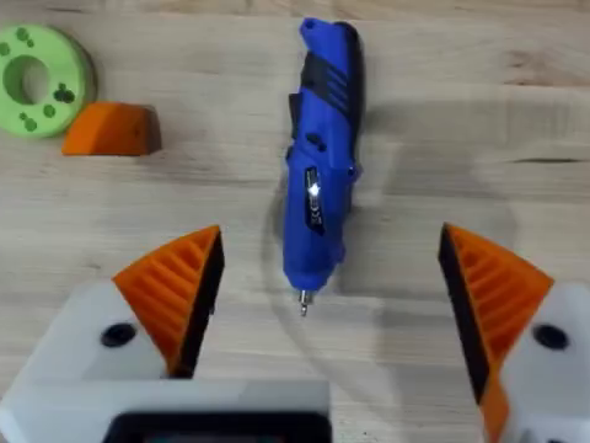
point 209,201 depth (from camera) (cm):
38.2
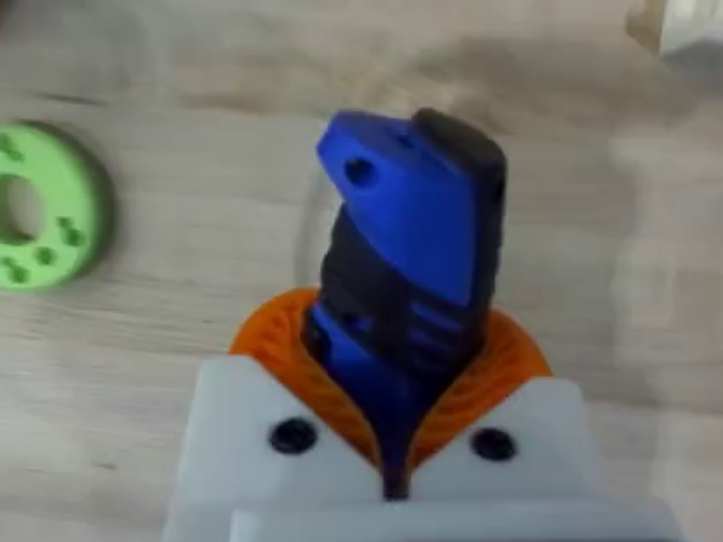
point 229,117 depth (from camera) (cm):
33.6
